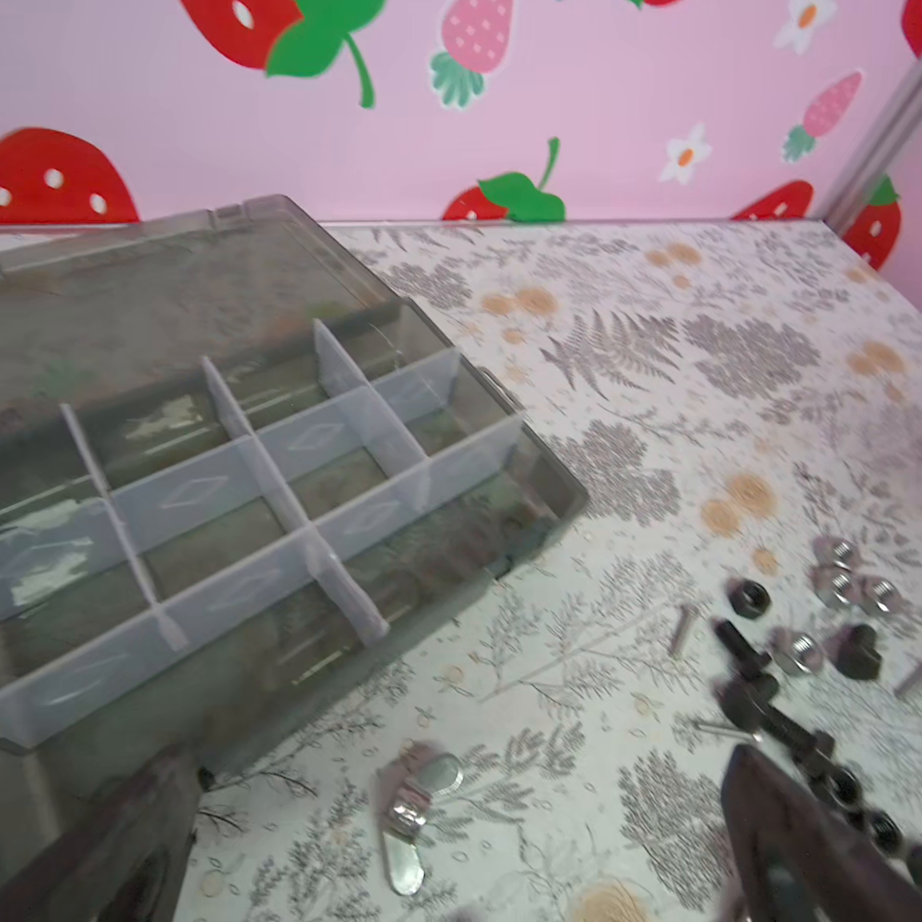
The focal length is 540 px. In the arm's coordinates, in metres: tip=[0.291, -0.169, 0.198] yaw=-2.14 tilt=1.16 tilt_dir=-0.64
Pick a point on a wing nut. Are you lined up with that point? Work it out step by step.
Wing nut: pixel (415, 803)
Where the gripper would land if it went straight down: (398, 859)
Offset right in the image ~ 0.006 m
Offset up in the image ~ 0.020 m
Image right, in the arm's axes = (cos(yaw), sin(yaw)) = (cos(-2.14), sin(-2.14)) = (-0.539, -0.842)
Image up, in the arm's axes = (-sin(yaw), cos(yaw)) = (0.842, -0.539)
Move = offset right * image right + offset up * image up = 0.006 * (-0.539, -0.842) + 0.020 * (0.842, -0.539) = (0.014, -0.016) m
Target = tip + move = (0.291, -0.169) + (0.014, -0.016) = (0.305, -0.185) m
Distance to move = sqrt(0.014**2 + (-0.016)**2) = 0.021 m
Lined up (within 0.02 m)? 0.021 >= 0.02, so no
